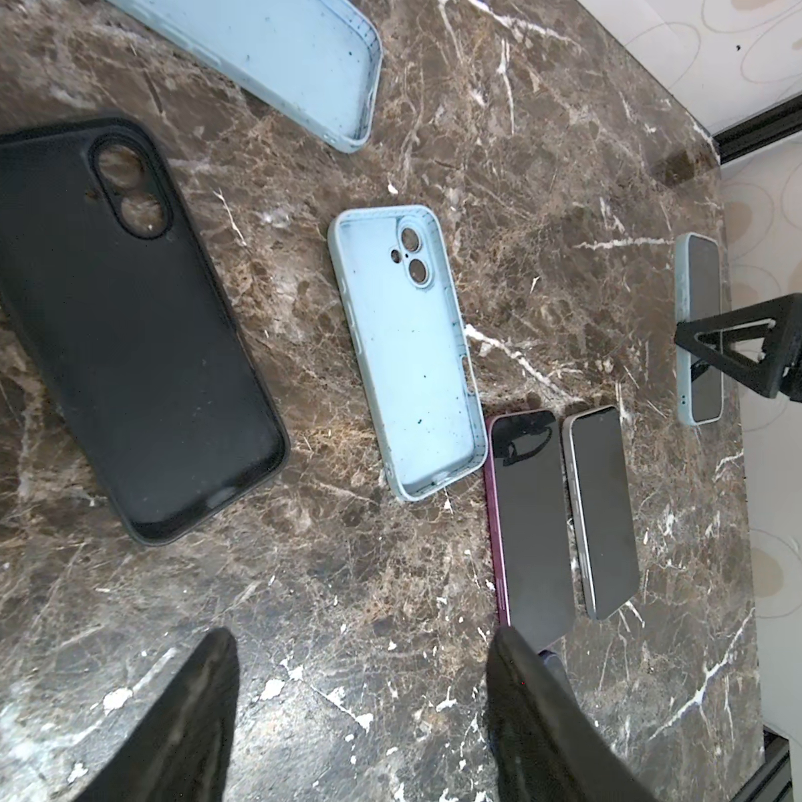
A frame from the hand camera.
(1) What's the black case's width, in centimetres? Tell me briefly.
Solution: The black case: about 7.5 cm.
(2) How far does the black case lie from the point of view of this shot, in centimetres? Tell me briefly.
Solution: I'd estimate 17.5 cm.
